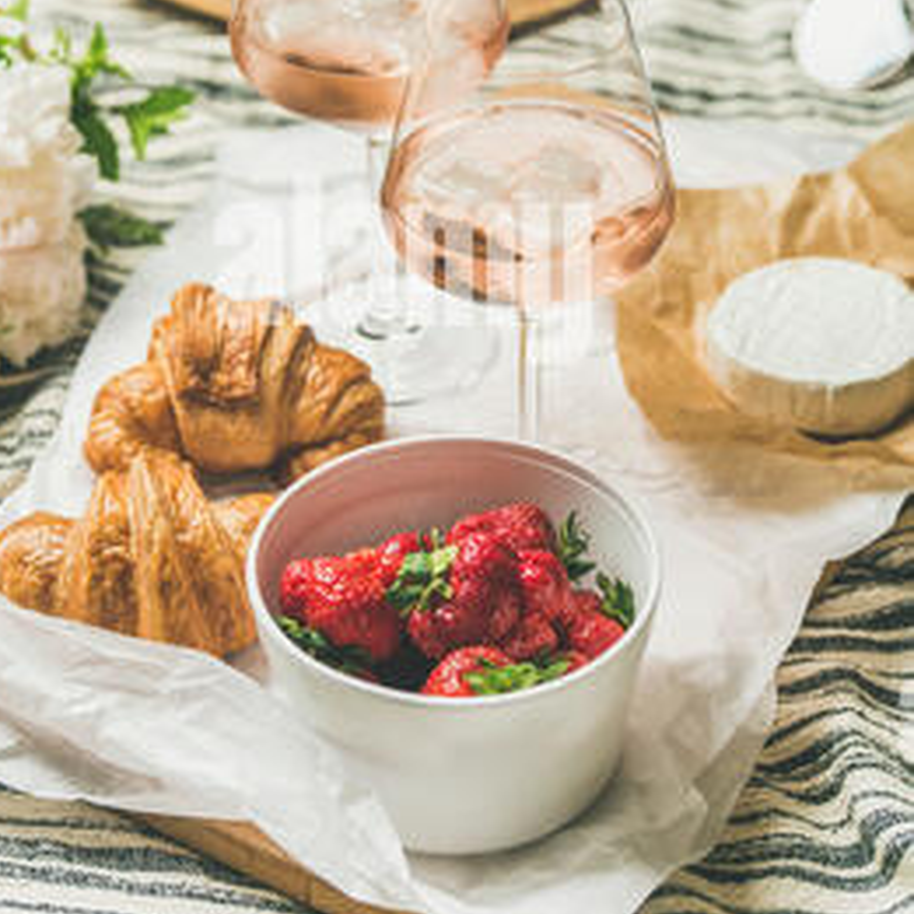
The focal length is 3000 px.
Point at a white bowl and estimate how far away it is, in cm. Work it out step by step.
Pixel: (464, 737)
Edges: (386, 442), (527, 842)
Span in the image = sqrt((527 - 386)^2 + (842 - 442)^2) = 424 px
Actual span: about 12.5 cm
Distance = focal length * actual span / span in the image = 3000 * 12.5 / 424 = 88.4 cm
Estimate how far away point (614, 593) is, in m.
0.90
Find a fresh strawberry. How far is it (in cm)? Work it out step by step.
Pixel: (471, 600)
Edges: (425, 653), (509, 548)
Span in the image = sqrt((509 - 425)^2 + (653 - 548)^2) = 134 px
Actual span: about 3.9 cm
Distance = focal length * actual span / span in the image = 3000 * 3.9 / 134 = 87.3 cm
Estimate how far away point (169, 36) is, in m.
1.33
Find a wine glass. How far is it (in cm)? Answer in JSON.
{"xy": [365, 22], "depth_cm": 103.3}
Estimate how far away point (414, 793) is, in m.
0.88
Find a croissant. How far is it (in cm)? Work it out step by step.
Pixel: (236, 393)
Edges: (96, 397), (379, 390)
Span in the image = sqrt((379 - 96)^2 + (397 - 390)^2) = 283 px
Actual span: about 9.6 cm
Distance = focal length * actual span / span in the image = 3000 * 9.6 / 283 = 101.8 cm
